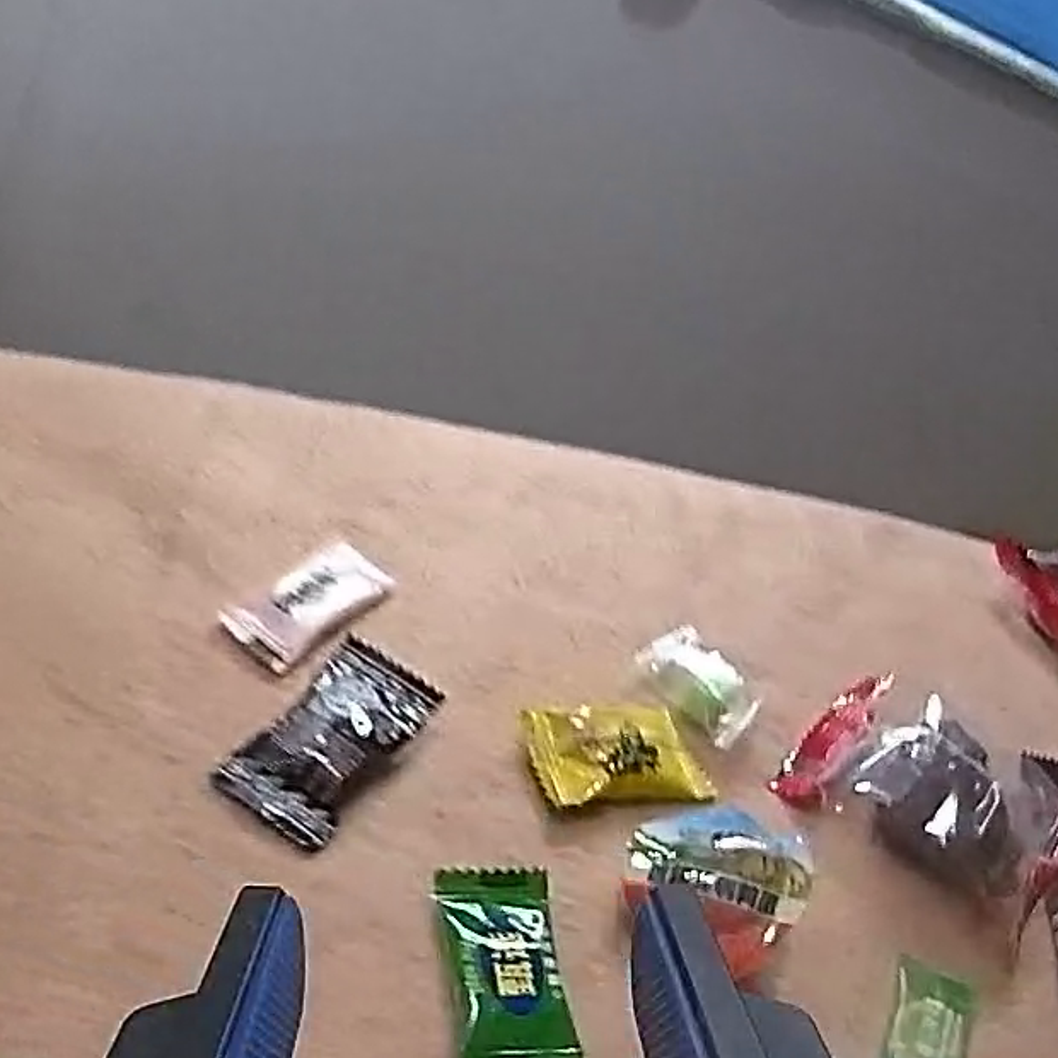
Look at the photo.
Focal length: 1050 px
After turning the image 90 degrees clockwise, is the black packet at pixel (x=328, y=741) below or above the green candy packet at pixel (x=511, y=999)?

above

Measuring in pixels up from the bottom edge of the photo, is the green candy packet at pixel (x=511, y=999) at a greater height than the black packet at pixel (x=328, y=741)?

no

If a scanner read this picture from top to bottom, which of the black packet at pixel (x=328, y=741) or the green candy packet at pixel (x=511, y=999) would get scanned last?

the green candy packet

Which side of the black packet at pixel (x=328, y=741), right or left in the camera view, faces away from the green candy packet at pixel (x=511, y=999)?

left

